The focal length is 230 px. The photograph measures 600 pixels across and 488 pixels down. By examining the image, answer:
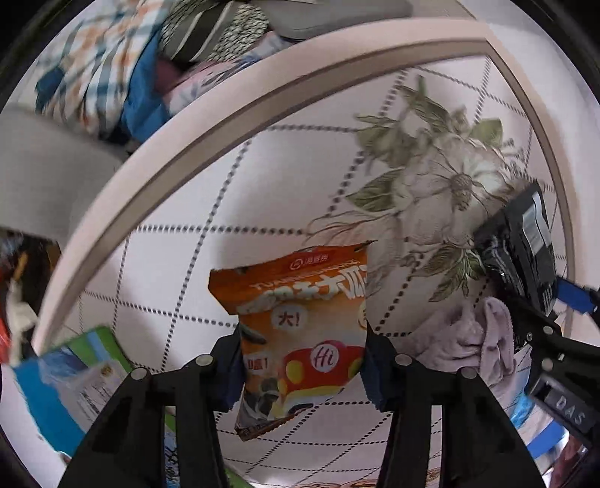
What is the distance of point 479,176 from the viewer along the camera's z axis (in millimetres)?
88

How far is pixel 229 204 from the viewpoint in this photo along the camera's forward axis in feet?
0.331

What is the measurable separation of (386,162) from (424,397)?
0.095 meters

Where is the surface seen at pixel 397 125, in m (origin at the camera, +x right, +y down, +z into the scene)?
(0.045, -0.061, 0.089)

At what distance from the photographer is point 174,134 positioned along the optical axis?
97 millimetres

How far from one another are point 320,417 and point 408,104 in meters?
0.182

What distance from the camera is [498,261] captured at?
0.081 m

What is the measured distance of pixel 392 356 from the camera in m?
0.080

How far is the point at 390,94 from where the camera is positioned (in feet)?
0.283

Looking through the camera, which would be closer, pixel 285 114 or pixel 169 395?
pixel 169 395

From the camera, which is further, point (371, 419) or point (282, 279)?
point (371, 419)

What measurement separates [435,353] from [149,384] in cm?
13.1

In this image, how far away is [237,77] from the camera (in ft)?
0.296

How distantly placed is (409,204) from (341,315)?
5.8 cm

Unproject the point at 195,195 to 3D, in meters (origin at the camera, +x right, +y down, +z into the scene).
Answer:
(-0.052, -0.029, 0.102)

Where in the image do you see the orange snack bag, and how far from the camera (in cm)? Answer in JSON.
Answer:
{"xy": [304, 330], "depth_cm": 8.1}

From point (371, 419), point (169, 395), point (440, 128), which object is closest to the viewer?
point (169, 395)

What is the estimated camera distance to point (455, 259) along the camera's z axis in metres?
0.096
